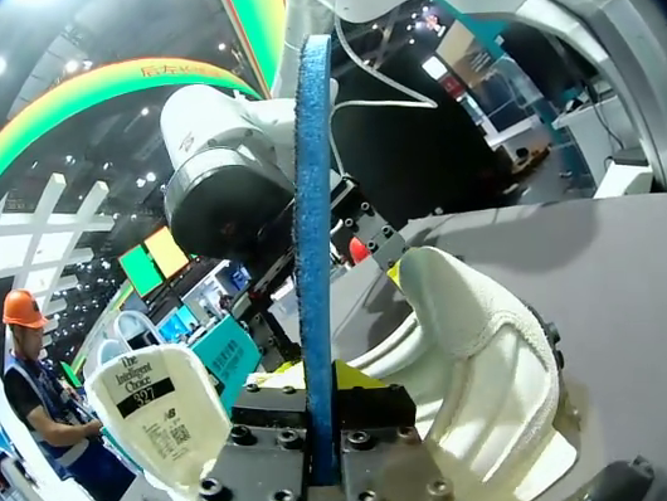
[INFO] viewer distance to the surface at (405, 419): 71 mm
[INFO] viewer distance to the surface at (126, 219): 4577 mm
[INFO] viewer distance to the surface at (263, 188): 155 mm
[INFO] viewer distance to the surface at (277, 238): 183 mm
[INFO] viewer distance to the surface at (550, 183): 2003 mm
[INFO] viewer distance to the surface at (233, 375): 481 mm
[INFO] depth of the surface at (239, 54): 3970 mm
